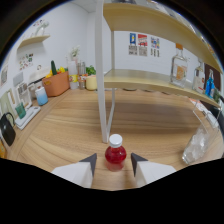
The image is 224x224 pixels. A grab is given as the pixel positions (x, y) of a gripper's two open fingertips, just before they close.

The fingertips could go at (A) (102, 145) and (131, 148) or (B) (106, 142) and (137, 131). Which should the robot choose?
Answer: A

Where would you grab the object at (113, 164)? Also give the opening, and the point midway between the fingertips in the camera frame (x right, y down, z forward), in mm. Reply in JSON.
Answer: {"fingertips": [[100, 156], [132, 145]], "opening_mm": 56, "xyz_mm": [9, 62, 130]}

